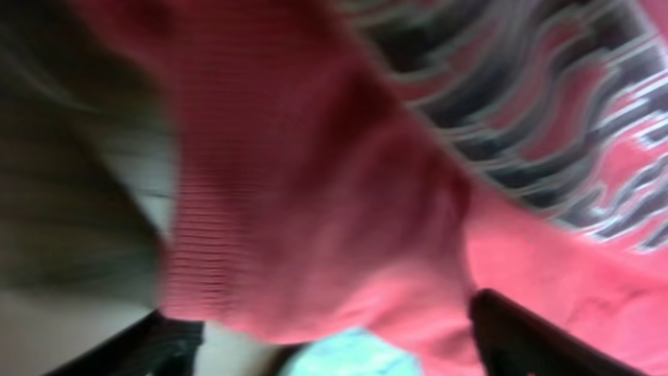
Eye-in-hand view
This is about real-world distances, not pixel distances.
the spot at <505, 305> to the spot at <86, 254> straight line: 10.1 cm
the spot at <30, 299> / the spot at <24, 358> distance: 2.0 cm
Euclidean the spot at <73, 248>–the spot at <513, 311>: 10.3 cm
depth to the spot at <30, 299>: 7.7 cm
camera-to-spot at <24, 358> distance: 8.4 cm
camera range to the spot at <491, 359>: 8.1 cm
